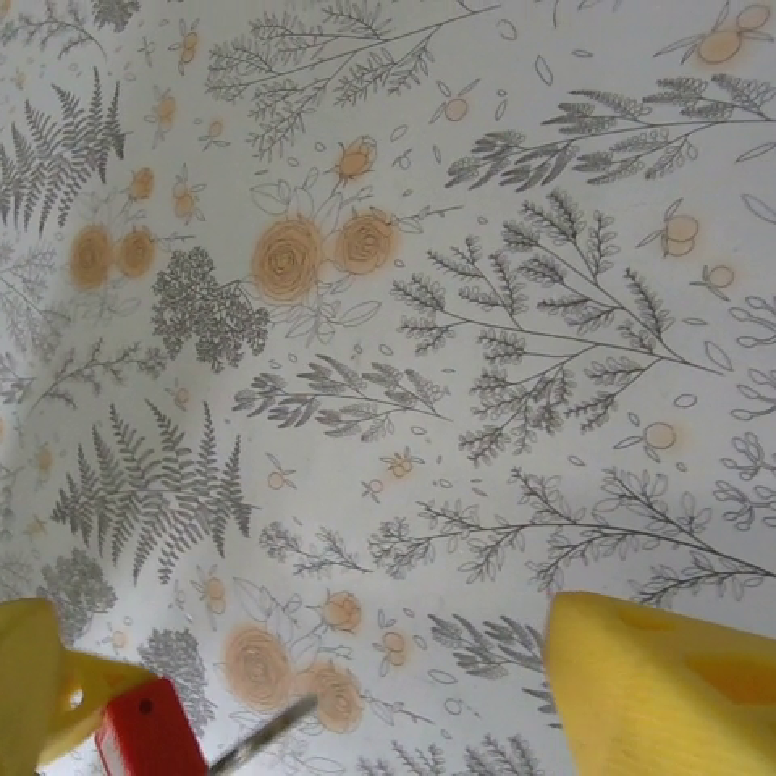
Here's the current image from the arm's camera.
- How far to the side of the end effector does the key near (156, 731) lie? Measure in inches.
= left by 1.6
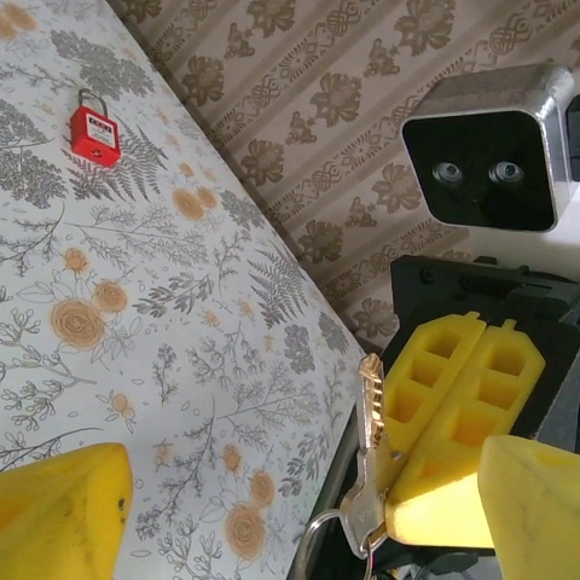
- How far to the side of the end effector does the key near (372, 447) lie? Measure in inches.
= right by 0.7
